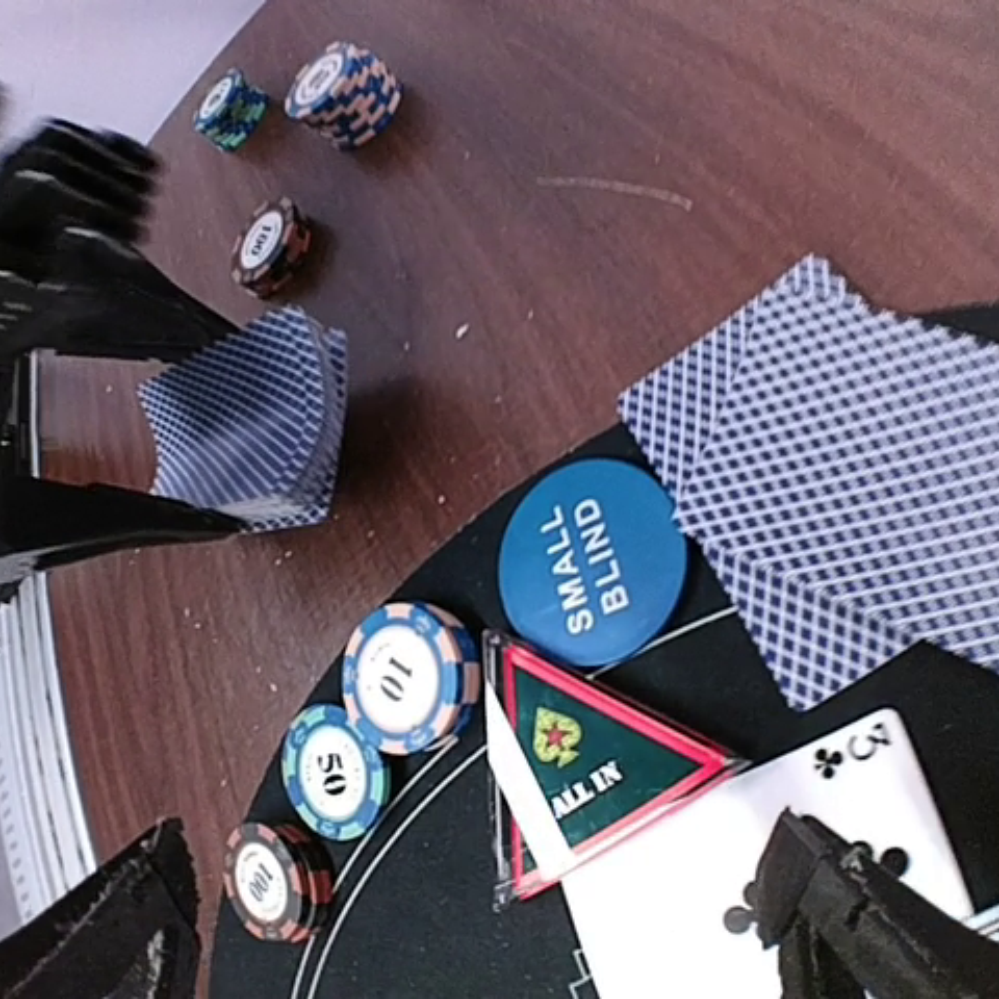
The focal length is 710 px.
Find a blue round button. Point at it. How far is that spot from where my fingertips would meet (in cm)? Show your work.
Where the fingertips would meet: pixel (483, 871), depth: about 9.2 cm
Blue round button: pixel (594, 552), depth: about 16.2 cm
Forward = object depth - fingertip depth = 16.2 - 9.2 = 7.0 cm
Right of the fingertips: about 2.7 cm
Down from the fingertips: about -4.1 cm
Distance = sqrt(forward^2 + right^2 + down^2) = sqrt(7.0^2 + 2.7^2 + (-4.1)^2) = 8.5 cm
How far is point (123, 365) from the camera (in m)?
0.35
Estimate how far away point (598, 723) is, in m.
0.15
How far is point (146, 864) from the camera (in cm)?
7.9
